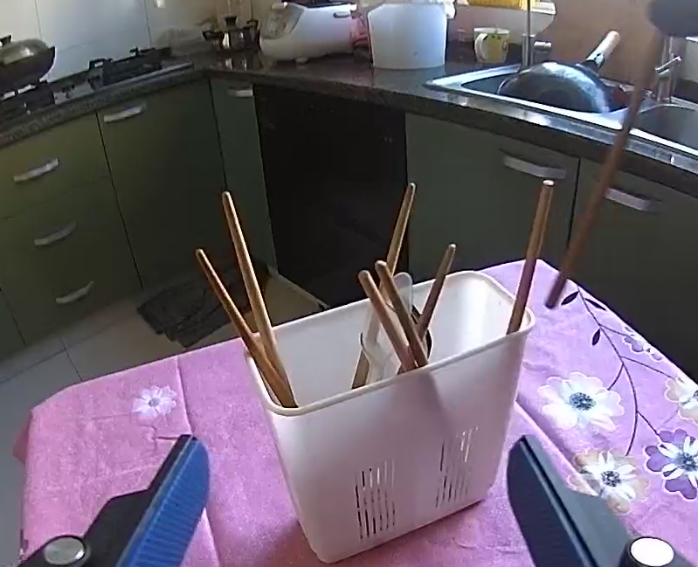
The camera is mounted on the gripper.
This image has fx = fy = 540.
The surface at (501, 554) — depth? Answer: Relative to the camera, the surface at (501, 554) sits at a depth of 31.2 centimetres.
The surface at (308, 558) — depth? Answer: Relative to the camera, the surface at (308, 558) sits at a depth of 32.2 centimetres.
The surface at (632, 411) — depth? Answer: Relative to the camera, the surface at (632, 411) sits at a depth of 40.4 centimetres.
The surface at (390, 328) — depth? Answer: Relative to the camera, the surface at (390, 328) sits at a depth of 22.6 centimetres.
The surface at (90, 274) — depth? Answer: Relative to the camera, the surface at (90, 274) sits at a depth of 165.9 centimetres.
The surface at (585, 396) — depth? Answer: Relative to the camera, the surface at (585, 396) sits at a depth of 42.6 centimetres.
